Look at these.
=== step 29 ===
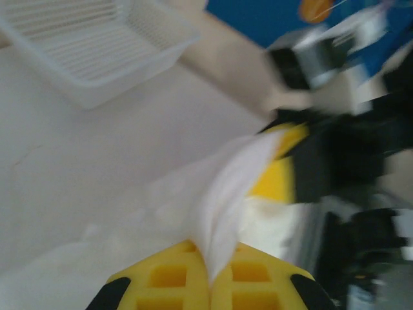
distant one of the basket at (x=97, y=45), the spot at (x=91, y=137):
The basket at (x=97, y=45).
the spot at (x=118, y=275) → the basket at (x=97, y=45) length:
64 cm.
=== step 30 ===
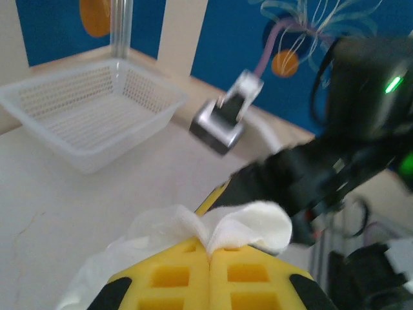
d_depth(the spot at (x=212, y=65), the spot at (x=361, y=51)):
51 cm.
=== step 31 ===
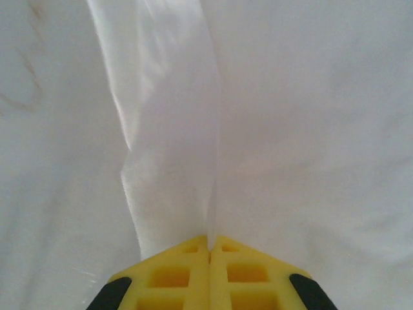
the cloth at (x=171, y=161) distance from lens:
12 cm.
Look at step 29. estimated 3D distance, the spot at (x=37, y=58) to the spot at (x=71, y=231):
27 cm.
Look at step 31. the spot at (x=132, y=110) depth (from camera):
12 cm.
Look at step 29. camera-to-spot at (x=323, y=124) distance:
18 cm.
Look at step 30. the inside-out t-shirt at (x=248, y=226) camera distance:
10 cm.
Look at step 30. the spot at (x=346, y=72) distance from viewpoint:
17 cm.
